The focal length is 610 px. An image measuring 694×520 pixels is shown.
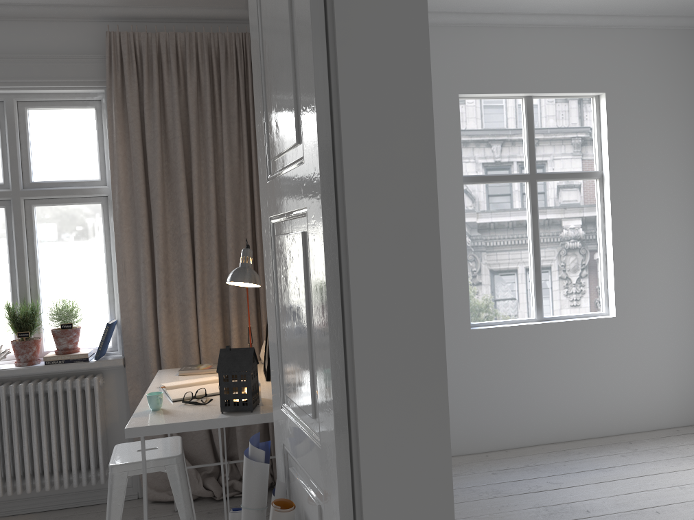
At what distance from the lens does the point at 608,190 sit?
4.09 m

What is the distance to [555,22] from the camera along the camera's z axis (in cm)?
393

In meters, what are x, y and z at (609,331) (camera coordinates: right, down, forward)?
(1.77, 0.48, 4.09)

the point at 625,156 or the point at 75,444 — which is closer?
the point at 75,444

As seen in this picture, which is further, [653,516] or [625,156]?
[625,156]

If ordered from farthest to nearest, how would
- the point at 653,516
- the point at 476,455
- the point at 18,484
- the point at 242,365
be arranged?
the point at 476,455, the point at 18,484, the point at 653,516, the point at 242,365

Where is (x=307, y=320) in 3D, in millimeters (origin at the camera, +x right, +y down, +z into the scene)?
(-102, 158, 1584)

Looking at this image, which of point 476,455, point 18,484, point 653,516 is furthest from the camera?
point 476,455

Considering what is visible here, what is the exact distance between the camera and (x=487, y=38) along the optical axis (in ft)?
12.8

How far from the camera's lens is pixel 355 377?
1423 millimetres

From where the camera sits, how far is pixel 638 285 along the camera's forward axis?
162 inches

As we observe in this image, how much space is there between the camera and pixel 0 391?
10.7ft

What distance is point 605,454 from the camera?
12.4 ft

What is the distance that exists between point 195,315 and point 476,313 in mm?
4706

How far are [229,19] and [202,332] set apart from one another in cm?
182

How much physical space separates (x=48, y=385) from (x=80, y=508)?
729 mm

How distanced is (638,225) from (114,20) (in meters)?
3.54

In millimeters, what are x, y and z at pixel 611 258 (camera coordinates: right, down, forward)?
(1784, -7, 4098)

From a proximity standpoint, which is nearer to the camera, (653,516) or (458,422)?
(653,516)

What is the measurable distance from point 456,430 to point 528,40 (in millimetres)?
2557

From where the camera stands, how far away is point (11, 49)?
3.36 m

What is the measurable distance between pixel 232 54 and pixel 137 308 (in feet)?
5.08

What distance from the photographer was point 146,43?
3.40m
